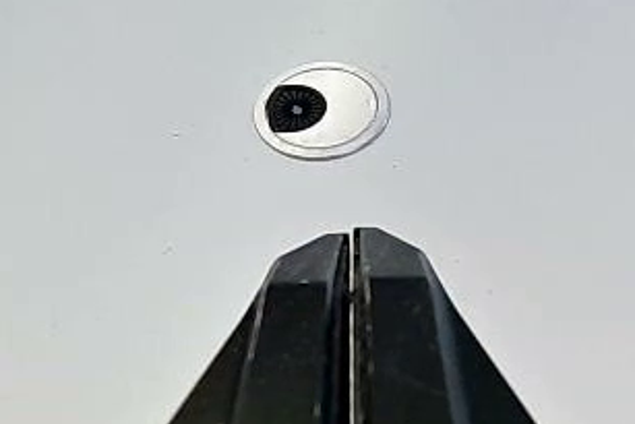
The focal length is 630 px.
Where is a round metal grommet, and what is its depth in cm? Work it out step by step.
Pixel: (321, 110)
Opposite edges: (255, 110), (387, 110)
Span in pixels = 387 - 255 = 132 px
True span ≈ 5.9 cm
Depth = focal length × true span / span in pixels = 630 × 5.9 / 132 = 28.2 cm
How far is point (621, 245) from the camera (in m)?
0.228
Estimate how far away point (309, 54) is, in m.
0.300
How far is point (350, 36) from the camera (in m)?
0.306
